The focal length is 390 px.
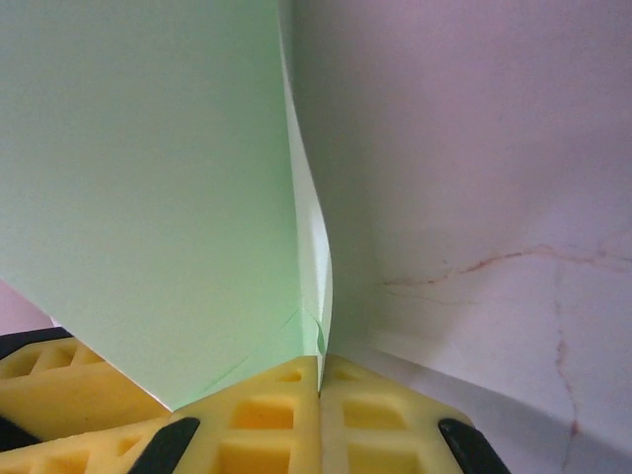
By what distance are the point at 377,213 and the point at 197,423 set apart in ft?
0.172

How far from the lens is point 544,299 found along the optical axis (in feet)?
0.217

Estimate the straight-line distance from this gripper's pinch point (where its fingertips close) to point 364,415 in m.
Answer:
0.023

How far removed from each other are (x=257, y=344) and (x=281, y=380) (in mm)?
33

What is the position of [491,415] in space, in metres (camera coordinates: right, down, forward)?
(0.038, 0.038, 0.082)

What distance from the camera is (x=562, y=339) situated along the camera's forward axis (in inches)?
2.61

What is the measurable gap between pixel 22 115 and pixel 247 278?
6.1 cm

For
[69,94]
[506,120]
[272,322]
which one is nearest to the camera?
[506,120]

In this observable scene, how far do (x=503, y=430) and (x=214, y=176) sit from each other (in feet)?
0.278

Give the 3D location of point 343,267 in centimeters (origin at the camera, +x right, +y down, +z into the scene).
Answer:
(0.7, 0.7, 9.7)

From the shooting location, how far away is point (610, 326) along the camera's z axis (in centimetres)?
6.0

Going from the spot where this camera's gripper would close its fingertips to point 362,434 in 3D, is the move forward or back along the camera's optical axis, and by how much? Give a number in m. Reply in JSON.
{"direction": "back", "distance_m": 0.034}

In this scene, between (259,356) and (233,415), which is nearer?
(233,415)

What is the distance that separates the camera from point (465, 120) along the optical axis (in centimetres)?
6.4

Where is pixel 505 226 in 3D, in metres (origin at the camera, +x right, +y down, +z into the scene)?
(0.033, -0.002, 0.066)

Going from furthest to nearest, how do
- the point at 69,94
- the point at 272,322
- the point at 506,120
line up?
the point at 272,322 > the point at 69,94 > the point at 506,120

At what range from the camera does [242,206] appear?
0.095m

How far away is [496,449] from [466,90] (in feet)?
0.249

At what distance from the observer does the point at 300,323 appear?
0.362ft

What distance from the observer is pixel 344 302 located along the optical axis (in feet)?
0.334

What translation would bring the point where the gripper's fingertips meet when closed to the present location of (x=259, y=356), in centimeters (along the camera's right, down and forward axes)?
(-1.7, 0.1, 1.7)

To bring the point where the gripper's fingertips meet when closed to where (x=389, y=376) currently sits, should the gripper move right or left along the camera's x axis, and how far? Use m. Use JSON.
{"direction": "right", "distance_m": 0.018}

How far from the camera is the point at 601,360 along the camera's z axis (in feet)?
0.207

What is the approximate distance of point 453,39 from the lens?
61mm

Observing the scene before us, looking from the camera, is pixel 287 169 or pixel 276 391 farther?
pixel 287 169

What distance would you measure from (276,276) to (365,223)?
0.030m

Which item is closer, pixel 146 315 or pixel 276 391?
pixel 276 391
